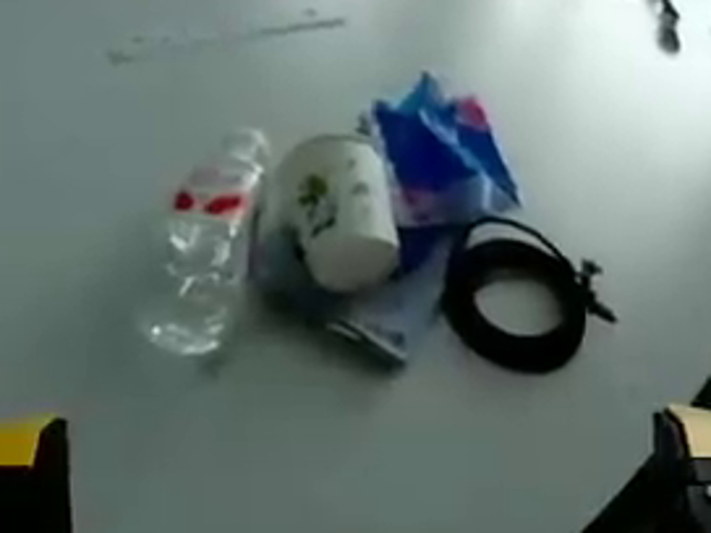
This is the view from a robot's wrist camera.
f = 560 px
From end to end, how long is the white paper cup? Approximately 9.8cm.
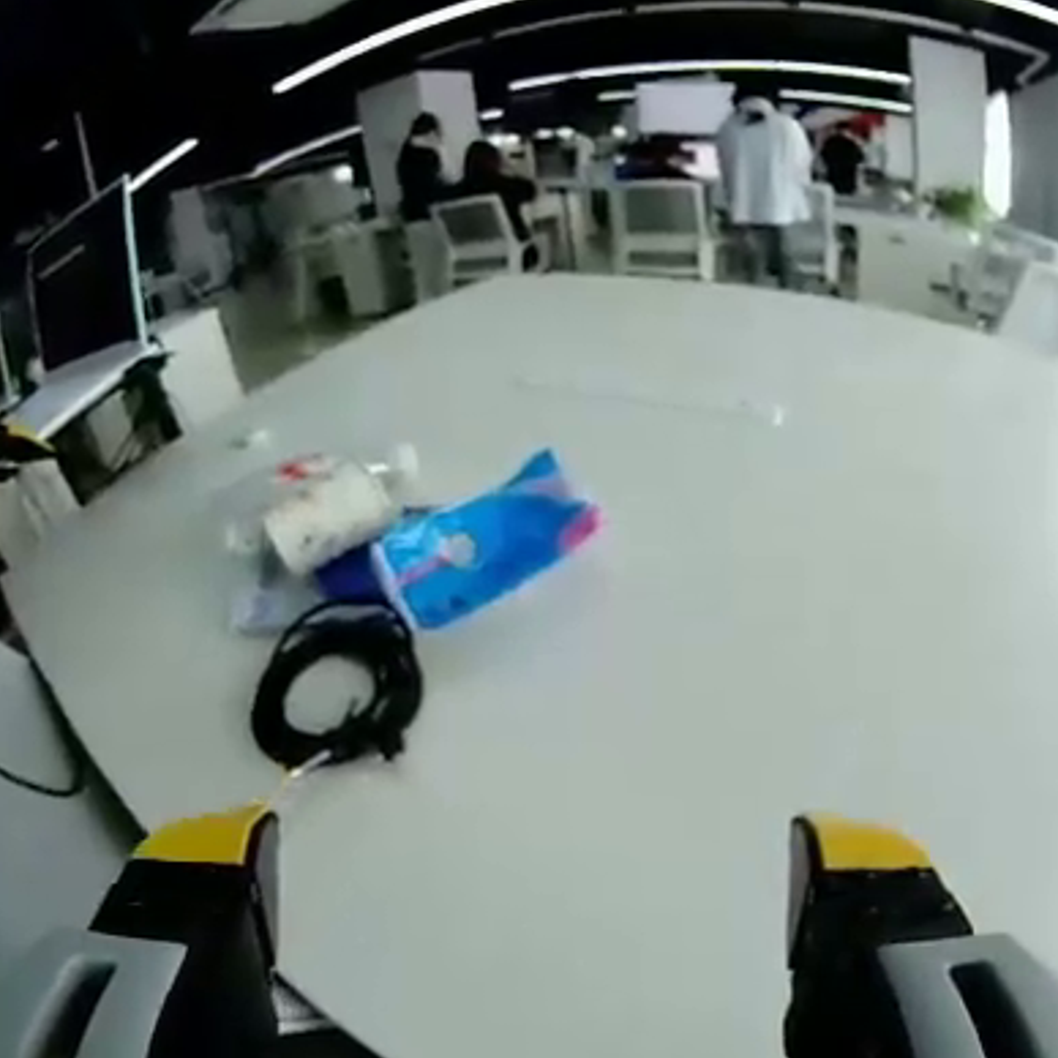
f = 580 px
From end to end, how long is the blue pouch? Approximately 13.3cm.
